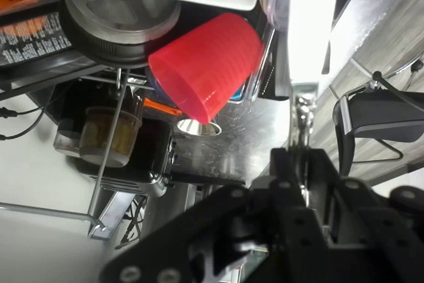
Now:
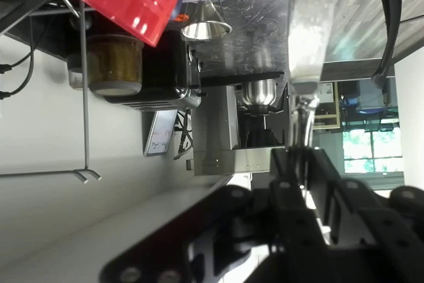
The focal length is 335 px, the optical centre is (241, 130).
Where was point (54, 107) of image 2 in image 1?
[30, 162]
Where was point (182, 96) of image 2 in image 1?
[153, 181]
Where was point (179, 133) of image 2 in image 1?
[127, 222]
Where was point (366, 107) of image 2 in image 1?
hidden
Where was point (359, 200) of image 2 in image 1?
on the gripper
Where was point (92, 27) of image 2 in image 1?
[102, 99]
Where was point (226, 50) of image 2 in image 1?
[201, 150]
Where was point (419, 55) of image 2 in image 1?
hidden
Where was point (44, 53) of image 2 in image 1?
[41, 111]
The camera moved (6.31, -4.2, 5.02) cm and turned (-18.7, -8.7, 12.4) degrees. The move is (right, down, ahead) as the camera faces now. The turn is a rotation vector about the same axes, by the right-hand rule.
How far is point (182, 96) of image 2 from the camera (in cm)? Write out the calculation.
In image 1: (153, 181)
Lens distortion: small
With the camera's turn undone = (153, 181) rotated by (18.7, 8.7, -12.4) degrees = (207, 83)
Disparity in x = 207 − 182 = 25 px
Pixels from centre = 207 − 241 = -34 px
Depth = (focal length × move right − pixels from centre × move ahead) / disparity = (335 × 6.31 − (-34) × 5.02) / 25 = (2113.85 − (-170.68)) / 25 = 2284.53 / 25 = 91.4 cm
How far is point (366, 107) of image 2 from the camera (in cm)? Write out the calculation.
In image 1: hidden, so can't triangulate
Estimated depth ≈ 519.4 cm
